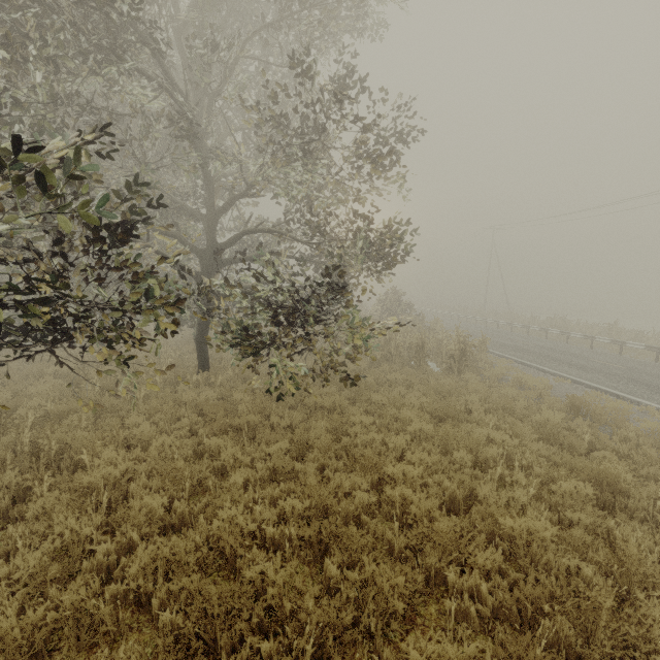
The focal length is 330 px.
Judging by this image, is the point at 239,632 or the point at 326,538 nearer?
the point at 239,632

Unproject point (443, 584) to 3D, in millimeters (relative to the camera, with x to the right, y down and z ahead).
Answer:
(1401, 3126, 4059)

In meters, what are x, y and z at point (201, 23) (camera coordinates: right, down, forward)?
(-3.56, -8.51, 9.15)

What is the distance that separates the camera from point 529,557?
4.24 meters

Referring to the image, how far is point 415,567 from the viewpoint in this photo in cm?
409

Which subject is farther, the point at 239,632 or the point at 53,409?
the point at 53,409

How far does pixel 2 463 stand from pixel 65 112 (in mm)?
6211

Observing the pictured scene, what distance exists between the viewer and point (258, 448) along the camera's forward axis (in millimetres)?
6816

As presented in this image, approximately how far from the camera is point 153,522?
4.53 metres

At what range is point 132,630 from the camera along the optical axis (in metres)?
3.42

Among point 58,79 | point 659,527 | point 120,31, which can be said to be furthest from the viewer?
point 120,31

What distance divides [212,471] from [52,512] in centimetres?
225

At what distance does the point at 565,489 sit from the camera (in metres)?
5.37

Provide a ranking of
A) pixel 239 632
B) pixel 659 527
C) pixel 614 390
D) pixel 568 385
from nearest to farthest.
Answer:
pixel 239 632
pixel 659 527
pixel 614 390
pixel 568 385

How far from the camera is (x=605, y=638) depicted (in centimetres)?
297

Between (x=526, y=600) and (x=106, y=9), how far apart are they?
11109 mm

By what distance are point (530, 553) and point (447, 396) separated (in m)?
5.86

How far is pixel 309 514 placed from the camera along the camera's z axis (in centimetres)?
488

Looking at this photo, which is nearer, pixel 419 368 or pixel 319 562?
pixel 319 562

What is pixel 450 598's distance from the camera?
390 cm

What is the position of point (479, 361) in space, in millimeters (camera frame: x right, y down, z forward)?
(6883, 1453, 15242)

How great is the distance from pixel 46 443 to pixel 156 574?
12.8ft

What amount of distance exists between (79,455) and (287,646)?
523 centimetres
